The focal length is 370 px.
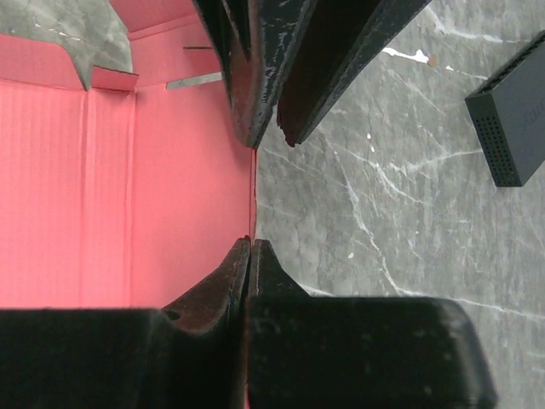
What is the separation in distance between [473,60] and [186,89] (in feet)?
0.982

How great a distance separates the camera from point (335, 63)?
101 millimetres

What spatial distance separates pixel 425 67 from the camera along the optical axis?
316 mm

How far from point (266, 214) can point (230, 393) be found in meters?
0.184

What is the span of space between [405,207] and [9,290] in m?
0.279

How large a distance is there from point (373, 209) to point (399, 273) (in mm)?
63

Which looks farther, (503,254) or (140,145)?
(503,254)

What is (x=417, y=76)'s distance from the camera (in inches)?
12.28

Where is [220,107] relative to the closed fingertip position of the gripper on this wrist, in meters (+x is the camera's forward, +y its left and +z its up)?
(0.014, 0.016, 0.061)

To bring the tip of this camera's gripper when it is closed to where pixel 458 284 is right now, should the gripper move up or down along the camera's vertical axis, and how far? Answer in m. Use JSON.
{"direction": "down", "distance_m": 0.058}

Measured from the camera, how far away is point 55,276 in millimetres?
188

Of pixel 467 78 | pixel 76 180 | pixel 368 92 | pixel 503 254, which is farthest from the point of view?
pixel 503 254

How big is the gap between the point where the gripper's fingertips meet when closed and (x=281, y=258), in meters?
0.108

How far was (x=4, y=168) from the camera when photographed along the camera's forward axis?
0.175 m

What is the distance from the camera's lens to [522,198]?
1.315 feet

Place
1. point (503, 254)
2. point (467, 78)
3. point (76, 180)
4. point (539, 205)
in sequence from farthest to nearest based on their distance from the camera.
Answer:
1. point (539, 205)
2. point (503, 254)
3. point (467, 78)
4. point (76, 180)

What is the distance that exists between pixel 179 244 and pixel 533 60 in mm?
379

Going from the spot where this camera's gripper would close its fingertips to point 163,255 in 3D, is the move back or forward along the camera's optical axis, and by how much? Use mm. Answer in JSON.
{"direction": "forward", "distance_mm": 38}

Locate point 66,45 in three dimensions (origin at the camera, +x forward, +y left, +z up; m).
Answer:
(0.186, 0.105, 0.081)

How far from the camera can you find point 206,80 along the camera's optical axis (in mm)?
170

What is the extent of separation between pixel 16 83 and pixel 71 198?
61 mm

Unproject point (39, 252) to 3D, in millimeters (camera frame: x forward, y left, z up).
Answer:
(184, 118, -24)

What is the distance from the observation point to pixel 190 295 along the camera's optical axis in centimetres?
8.8

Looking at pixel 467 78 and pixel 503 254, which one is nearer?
pixel 467 78

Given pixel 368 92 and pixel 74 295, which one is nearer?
pixel 74 295

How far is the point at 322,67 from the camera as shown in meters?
0.107

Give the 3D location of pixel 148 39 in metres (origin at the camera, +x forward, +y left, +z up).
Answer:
(0.191, 0.065, 0.086)
